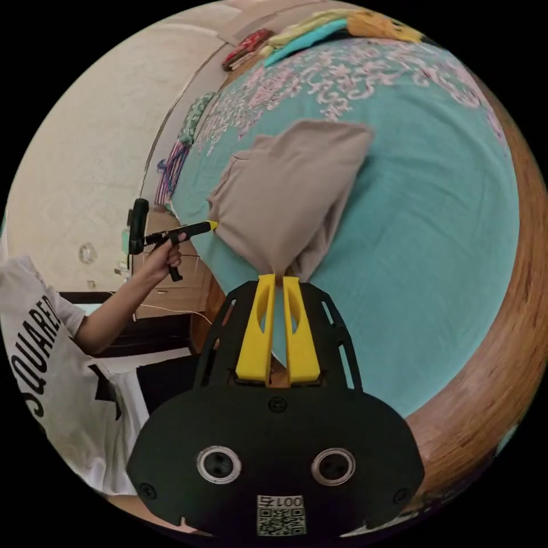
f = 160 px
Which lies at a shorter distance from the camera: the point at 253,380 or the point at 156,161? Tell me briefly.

The point at 253,380 sits closer.

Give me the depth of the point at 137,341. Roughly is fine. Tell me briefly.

Somewhere near 182 cm.

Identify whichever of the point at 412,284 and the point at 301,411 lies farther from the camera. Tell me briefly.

It would be the point at 412,284.

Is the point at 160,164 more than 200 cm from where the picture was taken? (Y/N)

N

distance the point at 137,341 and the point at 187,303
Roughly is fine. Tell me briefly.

Somewhere around 134 cm.

